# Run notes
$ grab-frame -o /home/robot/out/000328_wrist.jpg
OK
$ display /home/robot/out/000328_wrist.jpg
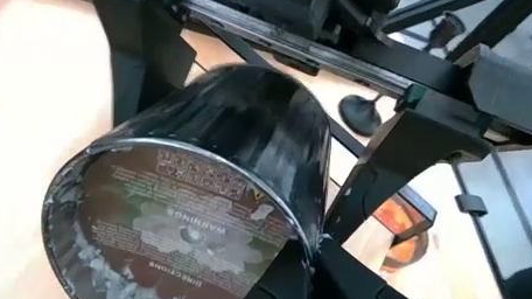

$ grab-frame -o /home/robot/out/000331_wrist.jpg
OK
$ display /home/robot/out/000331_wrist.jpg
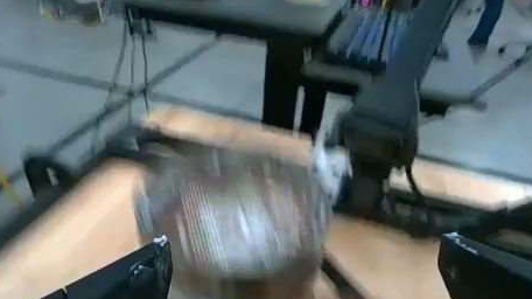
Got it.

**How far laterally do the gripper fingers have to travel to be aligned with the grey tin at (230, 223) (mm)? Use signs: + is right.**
-24

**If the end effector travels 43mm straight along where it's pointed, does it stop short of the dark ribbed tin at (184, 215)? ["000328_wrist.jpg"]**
No

